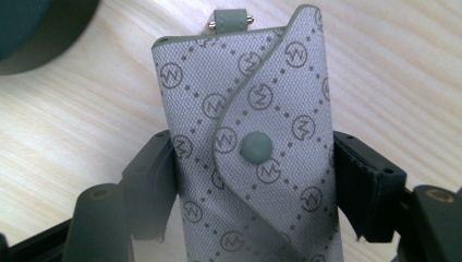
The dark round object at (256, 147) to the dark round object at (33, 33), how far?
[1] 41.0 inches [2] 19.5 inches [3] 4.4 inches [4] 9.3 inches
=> 3
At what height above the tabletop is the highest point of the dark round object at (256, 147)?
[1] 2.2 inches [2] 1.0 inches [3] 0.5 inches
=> 1
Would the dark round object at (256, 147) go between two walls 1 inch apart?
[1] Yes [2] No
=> 1
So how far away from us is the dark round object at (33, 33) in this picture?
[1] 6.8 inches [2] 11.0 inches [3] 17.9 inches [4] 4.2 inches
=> 4
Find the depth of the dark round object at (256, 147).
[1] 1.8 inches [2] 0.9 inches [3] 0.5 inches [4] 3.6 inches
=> 4
